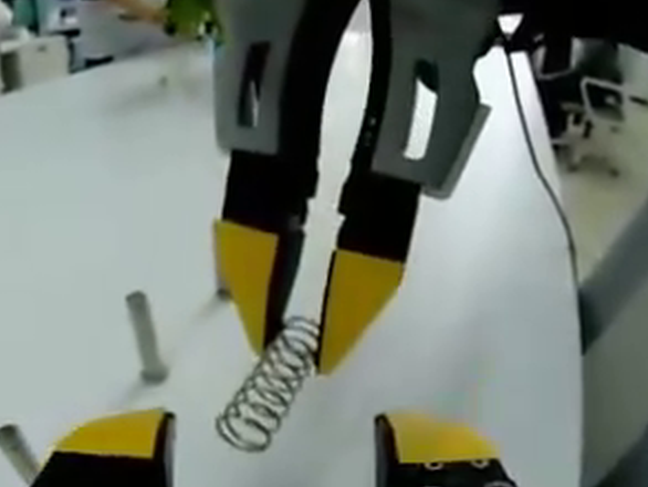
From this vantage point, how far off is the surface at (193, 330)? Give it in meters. 0.289
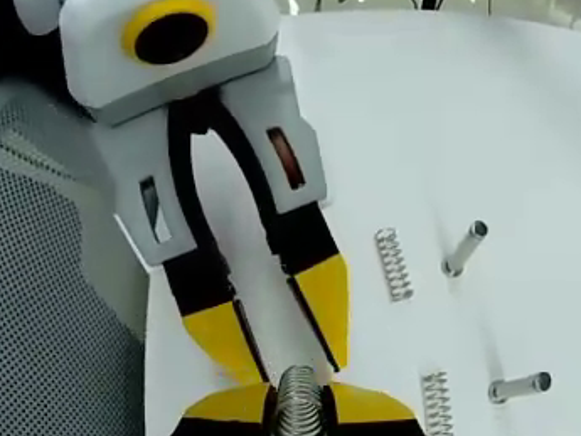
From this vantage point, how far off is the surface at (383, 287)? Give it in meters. 0.240
